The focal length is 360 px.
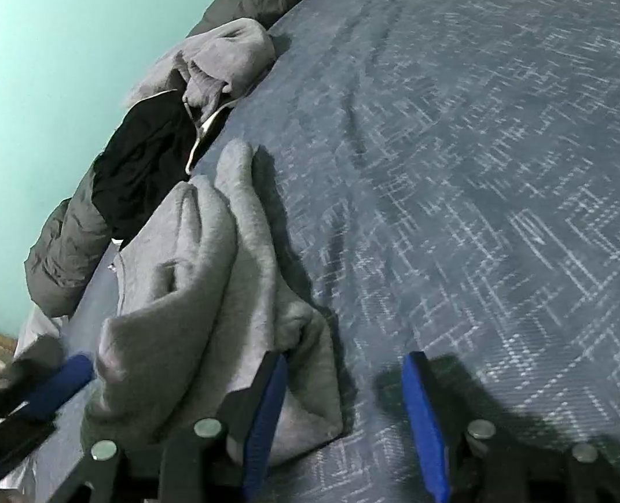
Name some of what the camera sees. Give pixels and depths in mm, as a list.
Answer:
- hooded sweatshirt [212, 303]: 202 mm

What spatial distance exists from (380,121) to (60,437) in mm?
902

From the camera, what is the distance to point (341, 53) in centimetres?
36.5

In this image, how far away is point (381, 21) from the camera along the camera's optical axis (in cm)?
34.0

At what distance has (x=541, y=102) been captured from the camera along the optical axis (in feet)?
0.464

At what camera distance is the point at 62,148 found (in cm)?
110.6

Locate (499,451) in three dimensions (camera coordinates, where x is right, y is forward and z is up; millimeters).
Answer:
(43, 64, -46)

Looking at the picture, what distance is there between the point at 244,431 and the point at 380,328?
94 mm

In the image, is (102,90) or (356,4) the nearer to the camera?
(356,4)

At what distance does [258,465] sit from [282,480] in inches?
3.78

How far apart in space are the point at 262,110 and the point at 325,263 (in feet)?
1.075

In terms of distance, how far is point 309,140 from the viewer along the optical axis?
30.8 cm

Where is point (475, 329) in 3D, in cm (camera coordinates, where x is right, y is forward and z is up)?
(6.0, 11.9, -2.8)

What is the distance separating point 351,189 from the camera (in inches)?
8.92

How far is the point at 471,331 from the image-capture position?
0.120m

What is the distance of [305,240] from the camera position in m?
0.241

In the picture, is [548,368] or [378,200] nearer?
[548,368]

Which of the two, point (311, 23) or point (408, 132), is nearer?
point (408, 132)
